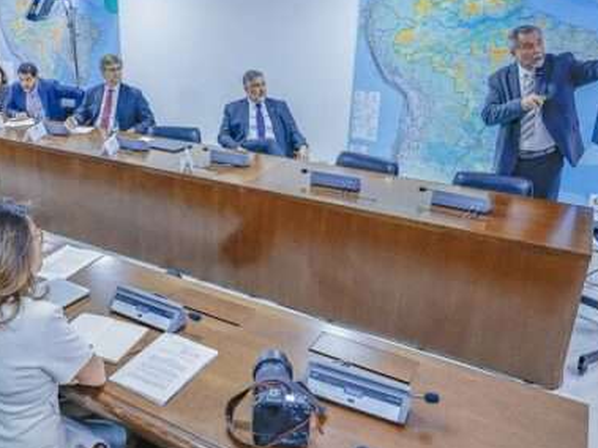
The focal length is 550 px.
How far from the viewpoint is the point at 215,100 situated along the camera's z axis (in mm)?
5988

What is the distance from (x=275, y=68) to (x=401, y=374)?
4460 millimetres

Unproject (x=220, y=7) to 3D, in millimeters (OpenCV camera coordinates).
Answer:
(-831, -2235, 5652)

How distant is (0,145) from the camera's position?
4.00m

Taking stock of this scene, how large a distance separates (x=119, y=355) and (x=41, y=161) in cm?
282

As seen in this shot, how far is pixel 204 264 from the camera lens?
3499 mm

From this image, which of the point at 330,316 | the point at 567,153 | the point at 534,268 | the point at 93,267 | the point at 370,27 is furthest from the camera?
the point at 370,27

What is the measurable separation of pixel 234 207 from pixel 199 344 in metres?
1.64

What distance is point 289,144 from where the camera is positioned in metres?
4.58

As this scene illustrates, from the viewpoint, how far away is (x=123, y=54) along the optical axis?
6.28 m

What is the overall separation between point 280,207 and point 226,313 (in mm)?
1314

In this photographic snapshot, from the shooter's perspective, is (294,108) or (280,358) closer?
(280,358)

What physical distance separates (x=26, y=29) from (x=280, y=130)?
467 centimetres

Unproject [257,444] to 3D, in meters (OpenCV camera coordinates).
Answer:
(-0.10, 0.52, 1.33)

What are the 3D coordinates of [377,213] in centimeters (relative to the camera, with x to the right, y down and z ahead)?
(36, -5, 292)

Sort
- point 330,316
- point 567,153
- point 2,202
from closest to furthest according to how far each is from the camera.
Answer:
point 2,202 < point 330,316 < point 567,153

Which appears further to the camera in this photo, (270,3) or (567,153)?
(270,3)

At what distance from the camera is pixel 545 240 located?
2704 millimetres

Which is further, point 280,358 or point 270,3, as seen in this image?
point 270,3

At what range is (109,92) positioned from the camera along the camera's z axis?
15.4 feet

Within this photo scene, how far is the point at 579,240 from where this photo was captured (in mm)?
2742

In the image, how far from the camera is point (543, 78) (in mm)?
3807

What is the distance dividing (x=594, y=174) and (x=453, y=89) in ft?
3.88
